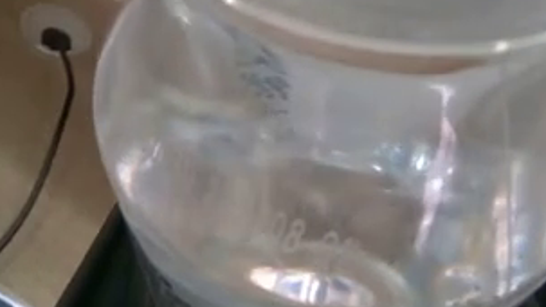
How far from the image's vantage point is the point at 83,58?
1.573 ft

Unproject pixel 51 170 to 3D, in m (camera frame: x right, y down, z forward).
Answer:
(-0.162, 0.013, 0.424)

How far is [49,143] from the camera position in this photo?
436 millimetres

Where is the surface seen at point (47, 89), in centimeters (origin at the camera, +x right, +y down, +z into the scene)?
(-17.8, -5.0, 46.3)

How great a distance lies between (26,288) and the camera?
1.185 ft

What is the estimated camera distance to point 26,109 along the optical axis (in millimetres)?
441

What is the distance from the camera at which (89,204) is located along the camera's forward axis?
42.3 cm

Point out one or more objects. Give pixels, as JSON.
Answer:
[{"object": "bottle", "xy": [357, 195]}]

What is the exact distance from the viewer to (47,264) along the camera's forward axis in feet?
1.242

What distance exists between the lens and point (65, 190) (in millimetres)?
420

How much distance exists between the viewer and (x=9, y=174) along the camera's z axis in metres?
0.403
